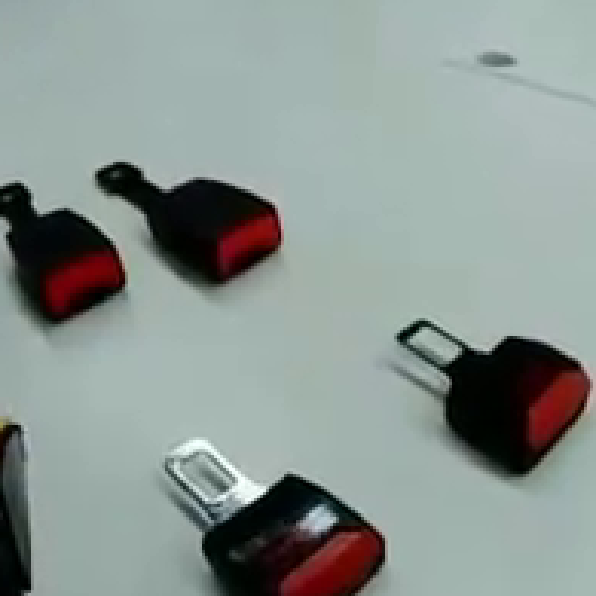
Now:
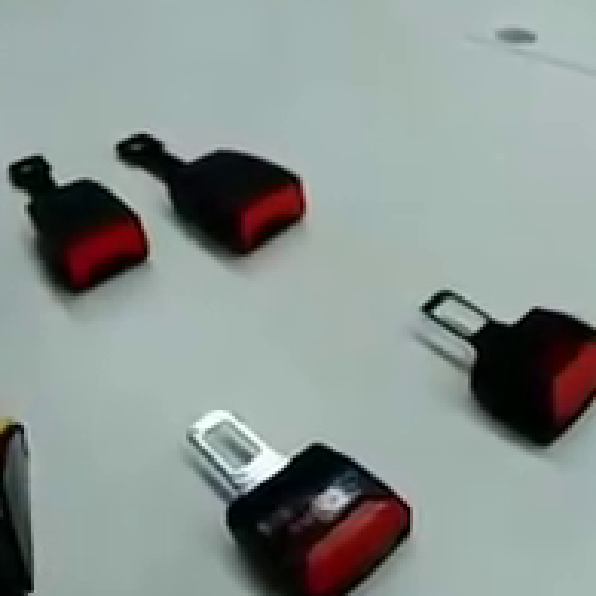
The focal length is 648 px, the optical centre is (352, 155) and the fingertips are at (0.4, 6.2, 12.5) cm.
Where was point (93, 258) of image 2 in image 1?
[71, 287]
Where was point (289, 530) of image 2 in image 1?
[263, 559]
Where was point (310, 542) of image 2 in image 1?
[284, 571]
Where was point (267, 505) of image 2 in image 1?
[242, 534]
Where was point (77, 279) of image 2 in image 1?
[56, 308]
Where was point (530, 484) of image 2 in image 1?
[507, 512]
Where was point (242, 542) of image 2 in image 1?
[218, 571]
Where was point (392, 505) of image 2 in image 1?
[366, 536]
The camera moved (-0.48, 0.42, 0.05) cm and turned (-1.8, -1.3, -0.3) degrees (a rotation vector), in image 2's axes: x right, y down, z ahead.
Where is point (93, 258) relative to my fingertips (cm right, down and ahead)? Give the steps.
Match in image 1: (71, 287)
Lens distortion: too large to triangulate
Depth ≈ 31.8 cm
Right of the camera ≈ -13.6 cm
Down from the camera ≈ 5.4 cm
Offset = (right, down, depth) - fingertips = (-13.6, 5.4, 31.8) - (0.4, 6.2, 12.5) = (-14.0, -0.8, 19.3) cm
Between the fingers? no
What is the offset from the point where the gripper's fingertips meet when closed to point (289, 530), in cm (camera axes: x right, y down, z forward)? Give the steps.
Match in image 1: (263, 559)
Lens distortion: too large to triangulate
Depth ≈ 18.4 cm
Right of the camera ≈ -2.0 cm
Down from the camera ≈ 12.2 cm
Offset = (right, down, depth) - fingertips = (-2.0, 12.2, 18.4) - (0.4, 6.2, 12.5) = (-2.4, 6.0, 5.9) cm
Between the fingers? no
